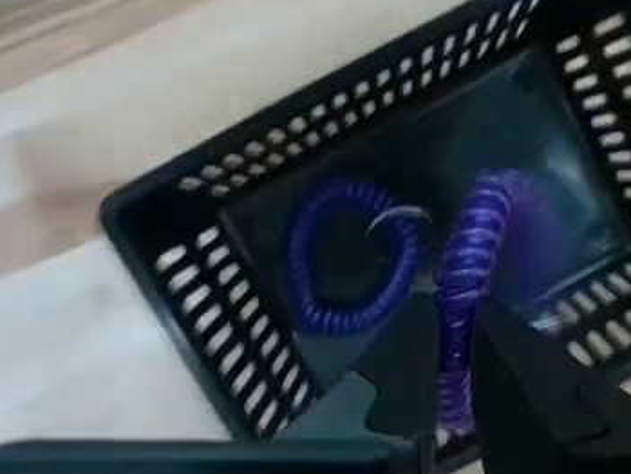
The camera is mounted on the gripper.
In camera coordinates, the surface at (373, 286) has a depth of 210 mm.
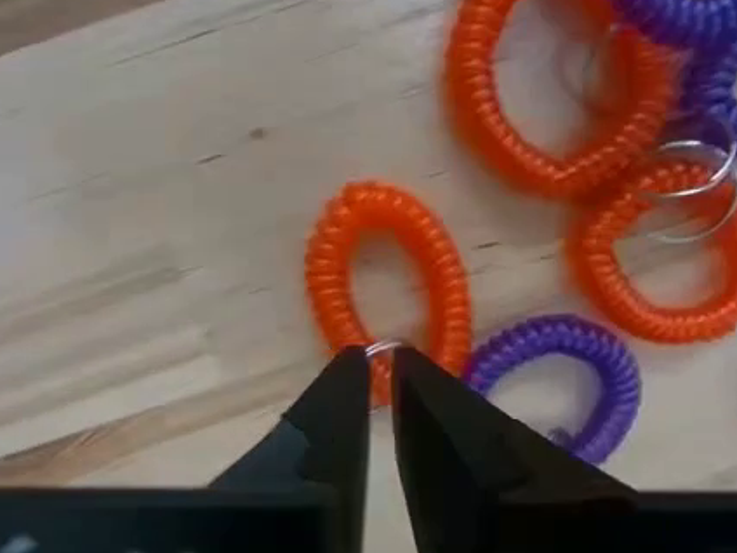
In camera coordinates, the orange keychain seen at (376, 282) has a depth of 135 mm.
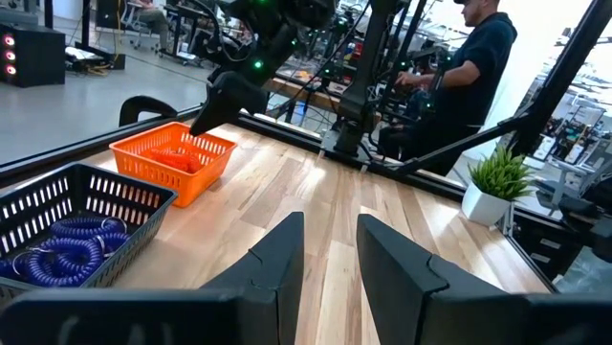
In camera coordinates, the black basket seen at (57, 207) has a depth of 306 mm.
